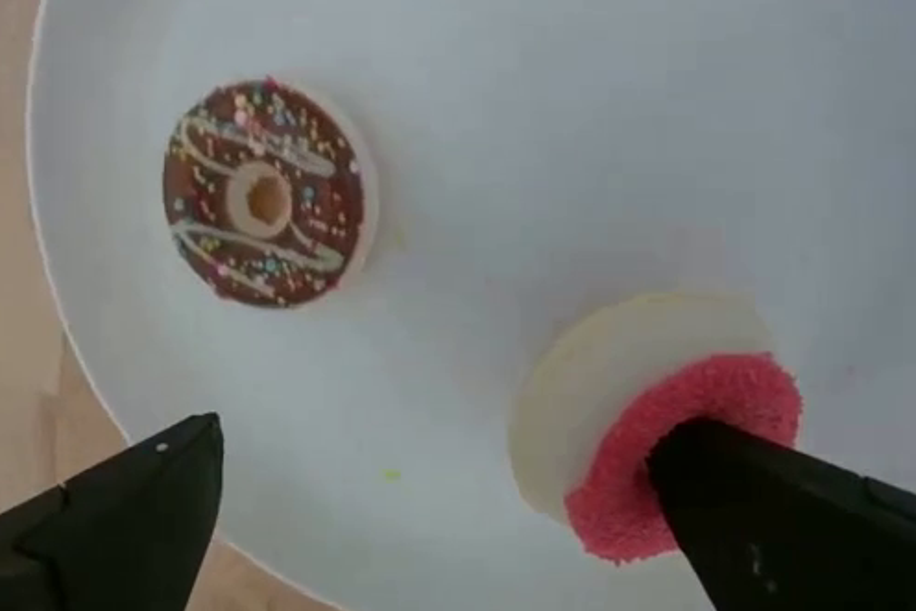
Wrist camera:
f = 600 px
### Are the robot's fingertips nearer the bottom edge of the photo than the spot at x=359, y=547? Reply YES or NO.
NO

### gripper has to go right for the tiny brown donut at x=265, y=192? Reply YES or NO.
NO

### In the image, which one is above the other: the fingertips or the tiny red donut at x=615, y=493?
the fingertips

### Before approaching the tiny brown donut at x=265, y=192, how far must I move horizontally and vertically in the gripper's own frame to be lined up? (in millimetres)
33 mm left / 38 mm up

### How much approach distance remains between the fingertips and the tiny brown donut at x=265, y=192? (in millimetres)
28 mm

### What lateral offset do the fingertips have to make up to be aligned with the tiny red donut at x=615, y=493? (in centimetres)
2.9 cm right

